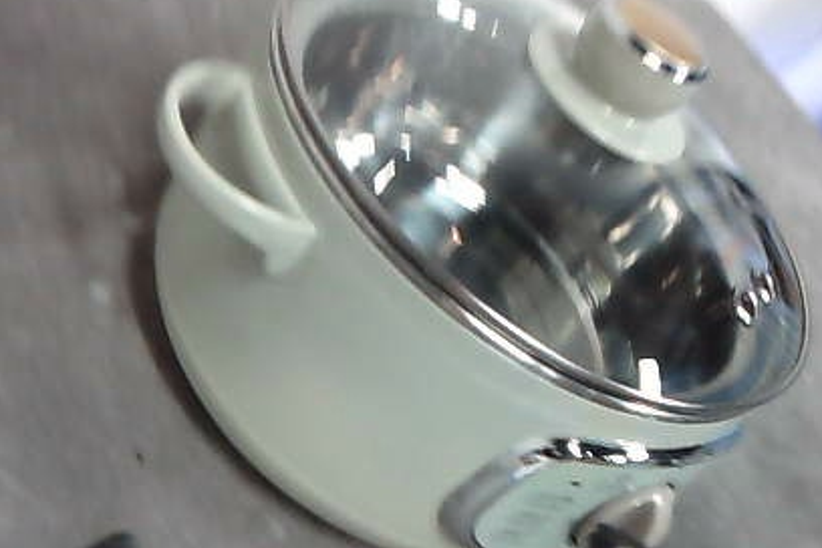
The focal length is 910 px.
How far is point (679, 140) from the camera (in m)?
0.319
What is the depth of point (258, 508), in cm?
36.3
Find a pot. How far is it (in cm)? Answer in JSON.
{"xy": [581, 327], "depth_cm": 41.5}
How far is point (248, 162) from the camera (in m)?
0.295
